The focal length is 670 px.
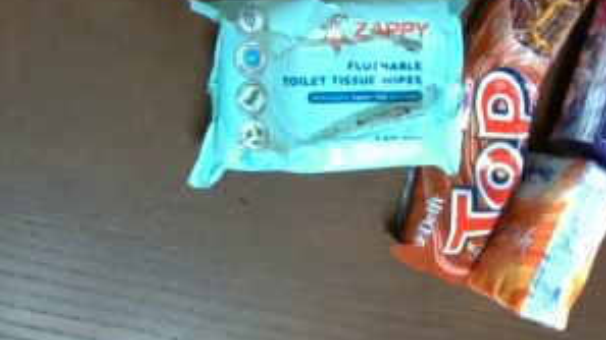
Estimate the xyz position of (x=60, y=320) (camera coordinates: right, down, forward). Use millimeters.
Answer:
(-109, 68, 293)

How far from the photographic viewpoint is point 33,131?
0.282 m

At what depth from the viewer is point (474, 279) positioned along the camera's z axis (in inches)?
12.19

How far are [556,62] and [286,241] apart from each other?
157 mm

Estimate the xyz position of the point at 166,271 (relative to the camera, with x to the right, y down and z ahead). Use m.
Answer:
(-0.063, 0.047, 0.302)

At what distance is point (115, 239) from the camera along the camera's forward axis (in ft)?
0.967

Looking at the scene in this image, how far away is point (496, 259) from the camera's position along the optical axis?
0.301 metres

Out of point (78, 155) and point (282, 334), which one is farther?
point (282, 334)

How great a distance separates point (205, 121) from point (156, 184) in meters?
0.036

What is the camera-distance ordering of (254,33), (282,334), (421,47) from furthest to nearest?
(282,334), (421,47), (254,33)

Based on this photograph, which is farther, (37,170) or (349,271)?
(349,271)

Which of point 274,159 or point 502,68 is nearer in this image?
point 274,159

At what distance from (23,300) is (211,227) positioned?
8.9cm

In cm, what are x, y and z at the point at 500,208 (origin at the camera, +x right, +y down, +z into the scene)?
(9.1, 1.8, 30.7)

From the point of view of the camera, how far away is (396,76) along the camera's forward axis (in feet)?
0.928

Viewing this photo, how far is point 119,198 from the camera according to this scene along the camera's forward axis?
0.293 m

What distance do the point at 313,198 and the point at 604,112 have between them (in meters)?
0.134

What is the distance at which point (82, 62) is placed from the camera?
283 mm

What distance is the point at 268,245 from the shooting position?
1.018ft

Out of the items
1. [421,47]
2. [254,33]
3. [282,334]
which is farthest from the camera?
[282,334]

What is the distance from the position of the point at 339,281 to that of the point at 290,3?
0.133 m

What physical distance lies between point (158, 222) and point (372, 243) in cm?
10.2

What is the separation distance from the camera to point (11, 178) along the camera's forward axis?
0.926ft
